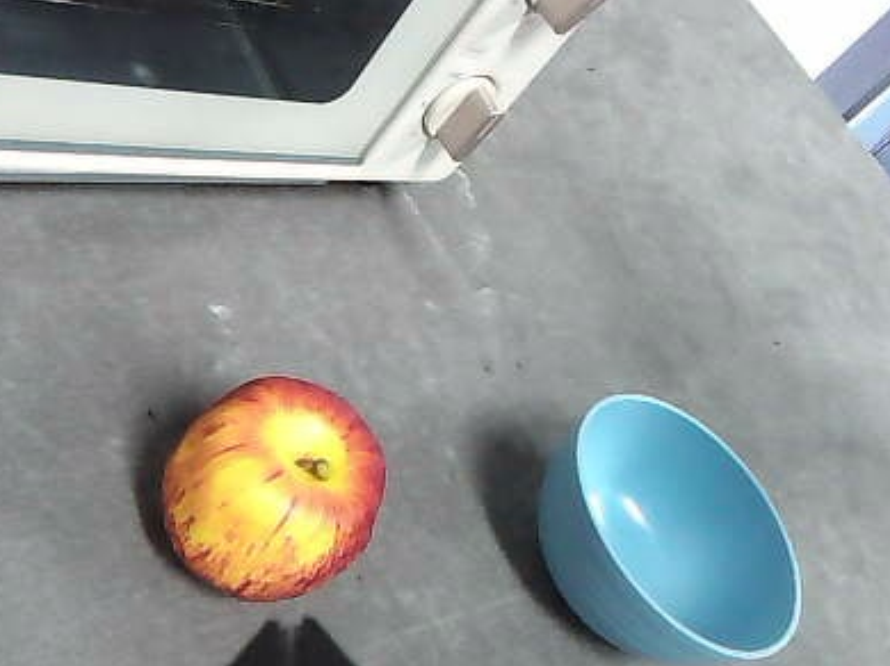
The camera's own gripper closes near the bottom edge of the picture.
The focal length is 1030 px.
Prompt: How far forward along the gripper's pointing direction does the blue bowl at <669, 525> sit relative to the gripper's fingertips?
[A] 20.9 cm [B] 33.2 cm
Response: [B]

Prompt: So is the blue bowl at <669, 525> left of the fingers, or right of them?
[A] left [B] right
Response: [B]

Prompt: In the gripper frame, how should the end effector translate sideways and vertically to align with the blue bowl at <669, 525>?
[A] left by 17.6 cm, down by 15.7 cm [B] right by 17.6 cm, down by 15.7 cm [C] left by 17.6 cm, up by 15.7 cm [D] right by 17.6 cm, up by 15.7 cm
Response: [B]

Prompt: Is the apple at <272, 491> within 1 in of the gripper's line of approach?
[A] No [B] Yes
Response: [A]

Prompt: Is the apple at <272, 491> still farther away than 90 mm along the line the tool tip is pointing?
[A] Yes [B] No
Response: [A]

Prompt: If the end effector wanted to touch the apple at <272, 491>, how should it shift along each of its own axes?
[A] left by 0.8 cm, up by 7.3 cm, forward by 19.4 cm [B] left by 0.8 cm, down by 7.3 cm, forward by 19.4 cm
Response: [B]

